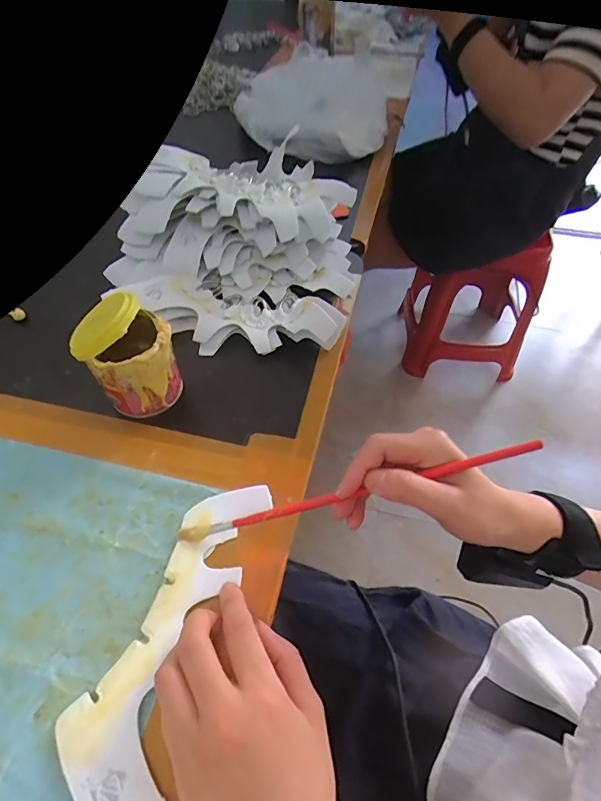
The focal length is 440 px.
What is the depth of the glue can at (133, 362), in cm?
37.0
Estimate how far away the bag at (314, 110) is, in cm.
67.3
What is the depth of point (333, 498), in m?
0.29
